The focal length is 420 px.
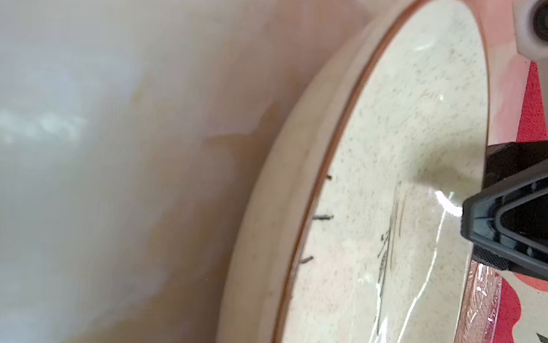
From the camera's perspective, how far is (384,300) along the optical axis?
173 mm

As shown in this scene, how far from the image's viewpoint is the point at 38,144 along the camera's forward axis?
62mm

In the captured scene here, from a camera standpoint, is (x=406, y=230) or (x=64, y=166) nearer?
(x=64, y=166)

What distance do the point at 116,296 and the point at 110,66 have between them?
3.8 centimetres

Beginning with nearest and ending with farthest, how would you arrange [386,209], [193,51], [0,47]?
[0,47], [193,51], [386,209]

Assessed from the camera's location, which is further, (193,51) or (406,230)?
(406,230)

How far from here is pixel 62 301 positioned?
0.068m

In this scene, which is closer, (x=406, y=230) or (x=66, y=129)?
(x=66, y=129)

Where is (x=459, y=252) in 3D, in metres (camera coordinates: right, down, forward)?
(0.094, 0.039, 0.203)

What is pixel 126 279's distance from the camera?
0.254 ft

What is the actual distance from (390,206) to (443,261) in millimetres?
56

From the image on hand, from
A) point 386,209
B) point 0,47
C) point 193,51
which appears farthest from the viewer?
point 386,209

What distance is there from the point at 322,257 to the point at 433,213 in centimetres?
8.5

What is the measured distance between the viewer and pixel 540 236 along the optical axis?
0.188 m

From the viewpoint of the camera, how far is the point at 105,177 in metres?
0.072

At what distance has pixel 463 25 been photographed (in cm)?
13.2

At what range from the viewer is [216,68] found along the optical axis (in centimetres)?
8.9

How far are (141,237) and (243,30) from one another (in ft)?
0.153

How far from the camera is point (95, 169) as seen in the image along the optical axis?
0.070 m

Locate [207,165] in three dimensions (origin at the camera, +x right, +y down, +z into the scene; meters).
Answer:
(-0.014, -0.001, 0.091)

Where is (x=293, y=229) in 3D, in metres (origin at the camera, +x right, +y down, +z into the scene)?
(0.003, 0.010, 0.072)

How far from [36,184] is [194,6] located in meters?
0.042
